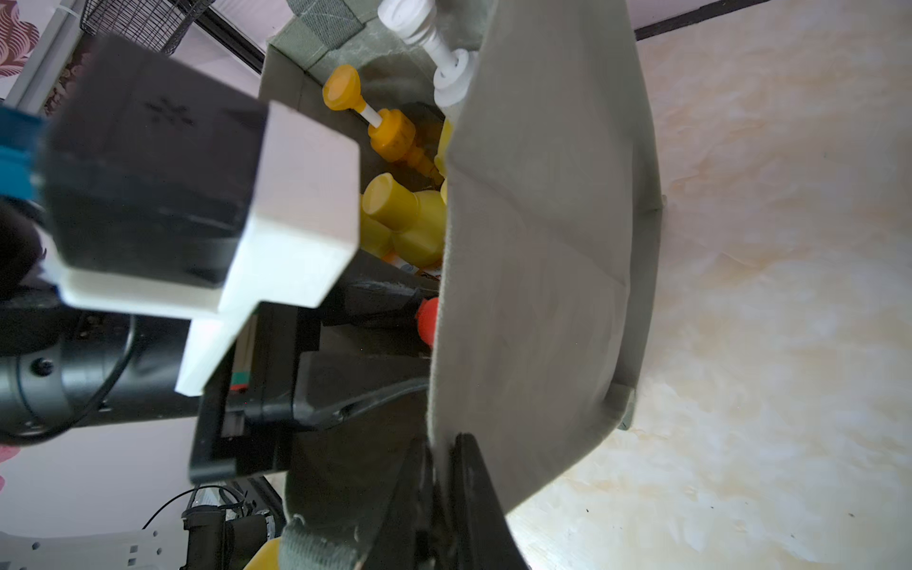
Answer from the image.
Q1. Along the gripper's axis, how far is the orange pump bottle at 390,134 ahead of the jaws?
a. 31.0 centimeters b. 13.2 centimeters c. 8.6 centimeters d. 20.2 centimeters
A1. d

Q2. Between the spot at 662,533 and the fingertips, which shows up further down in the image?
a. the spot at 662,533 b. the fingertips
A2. a

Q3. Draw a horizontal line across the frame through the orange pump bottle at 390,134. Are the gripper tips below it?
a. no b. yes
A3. b

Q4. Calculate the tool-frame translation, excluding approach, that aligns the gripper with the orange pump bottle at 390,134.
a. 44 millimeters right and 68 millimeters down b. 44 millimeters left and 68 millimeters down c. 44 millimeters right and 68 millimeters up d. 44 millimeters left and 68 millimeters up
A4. d

